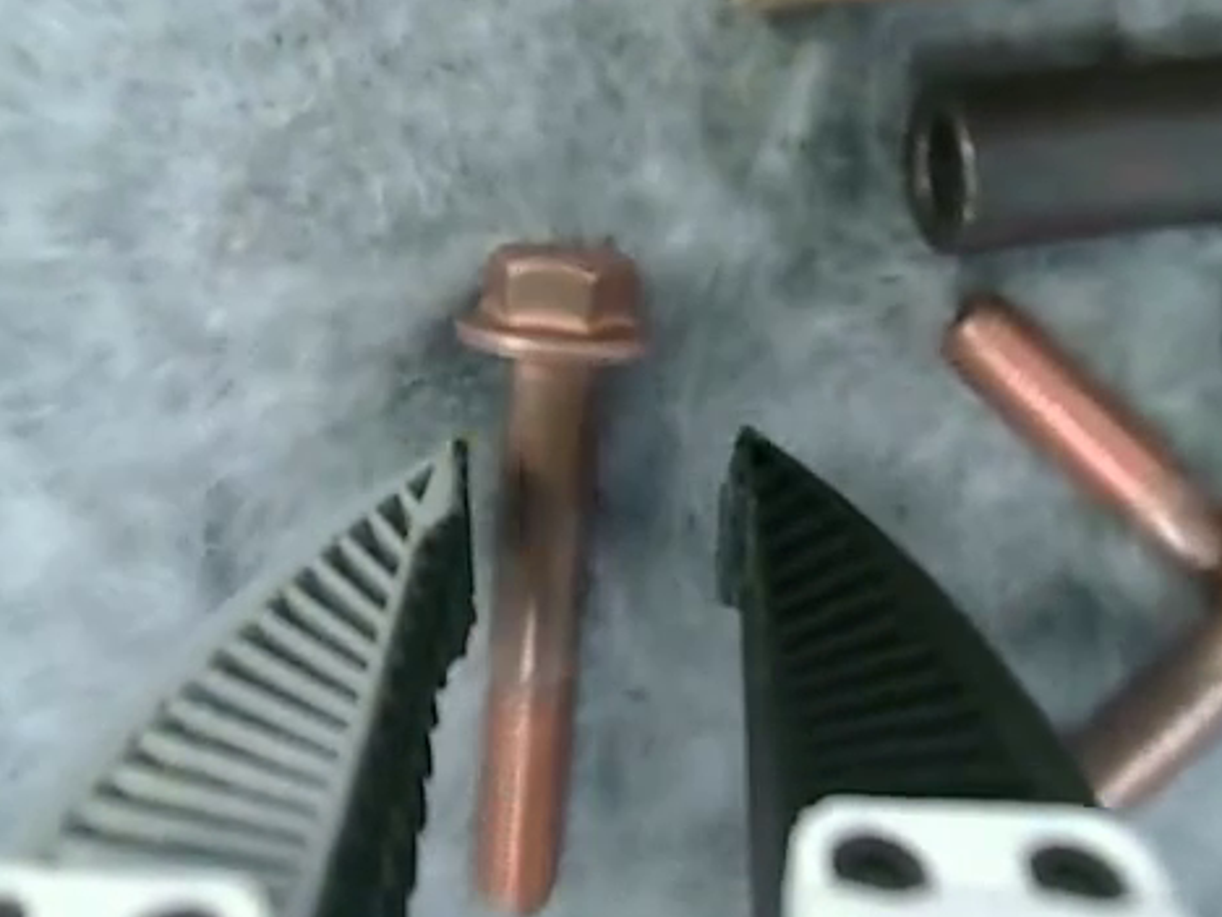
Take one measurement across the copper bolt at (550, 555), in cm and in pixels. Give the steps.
Real span ≈ 7.2 cm
Opposite edges: (550, 244), (550, 886)
Span in the image = 886 − 244 = 642 px
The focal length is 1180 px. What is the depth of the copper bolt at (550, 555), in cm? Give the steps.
Distance from the camera = focal length × real span ÷ span in the image = 1180 × 7.2 ÷ 642 = 13.2 cm
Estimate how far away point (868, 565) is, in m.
0.106
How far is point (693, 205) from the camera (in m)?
0.132
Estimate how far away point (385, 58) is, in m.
0.130
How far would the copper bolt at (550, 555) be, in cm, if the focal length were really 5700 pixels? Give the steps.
Distance from the camera = focal length × real span ÷ span in the image = 5700 × 7.2 ÷ 642 = 63.9 cm
